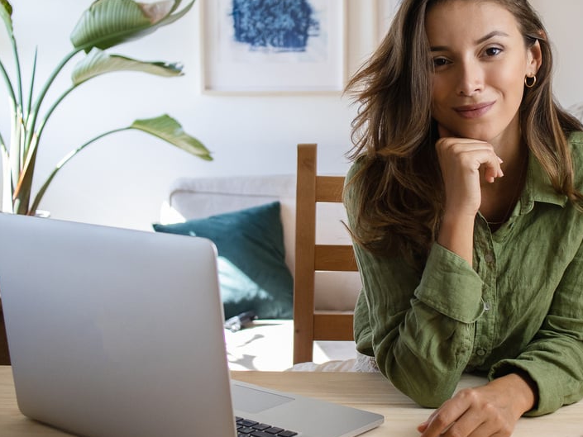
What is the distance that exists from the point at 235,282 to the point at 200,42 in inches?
41.6

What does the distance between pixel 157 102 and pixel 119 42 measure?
68 cm

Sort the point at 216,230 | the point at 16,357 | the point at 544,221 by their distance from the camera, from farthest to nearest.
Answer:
the point at 216,230
the point at 544,221
the point at 16,357

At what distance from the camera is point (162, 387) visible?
951 millimetres

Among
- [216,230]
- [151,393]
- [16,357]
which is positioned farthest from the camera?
[216,230]

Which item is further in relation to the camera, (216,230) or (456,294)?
(216,230)

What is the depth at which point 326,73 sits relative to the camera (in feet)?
11.7

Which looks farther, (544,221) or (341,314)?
(341,314)

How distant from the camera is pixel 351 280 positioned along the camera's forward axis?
10.2 ft

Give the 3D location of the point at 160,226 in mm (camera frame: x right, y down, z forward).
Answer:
(-451, 27, 3135)

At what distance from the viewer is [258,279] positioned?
3.10m

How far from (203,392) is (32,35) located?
9.83 ft

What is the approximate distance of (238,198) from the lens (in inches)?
134

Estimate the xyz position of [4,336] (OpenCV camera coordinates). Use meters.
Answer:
(-0.95, 0.39, 3.05)

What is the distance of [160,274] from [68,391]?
0.87 feet

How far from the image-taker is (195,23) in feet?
11.8

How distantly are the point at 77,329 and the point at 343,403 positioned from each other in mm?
382

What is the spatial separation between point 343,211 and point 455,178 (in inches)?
75.5

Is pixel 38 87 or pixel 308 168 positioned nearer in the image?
pixel 308 168

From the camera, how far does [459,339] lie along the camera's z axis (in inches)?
49.4

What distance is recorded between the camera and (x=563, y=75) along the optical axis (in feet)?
11.5

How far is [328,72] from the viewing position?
3.57 m

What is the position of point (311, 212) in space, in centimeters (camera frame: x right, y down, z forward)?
(4, -1, 194)
